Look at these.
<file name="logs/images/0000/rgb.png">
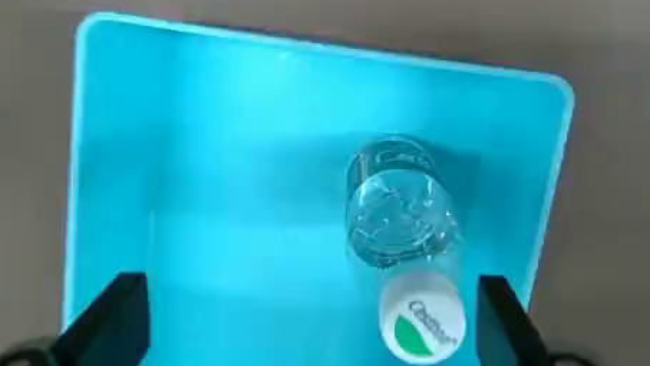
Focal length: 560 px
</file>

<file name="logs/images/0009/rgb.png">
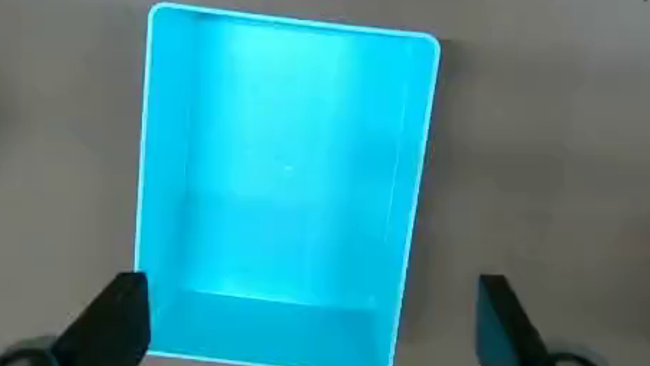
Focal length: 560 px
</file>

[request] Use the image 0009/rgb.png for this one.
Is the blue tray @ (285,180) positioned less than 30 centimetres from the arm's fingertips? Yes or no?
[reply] No.
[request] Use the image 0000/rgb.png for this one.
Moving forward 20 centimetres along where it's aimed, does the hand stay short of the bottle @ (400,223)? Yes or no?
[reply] No.
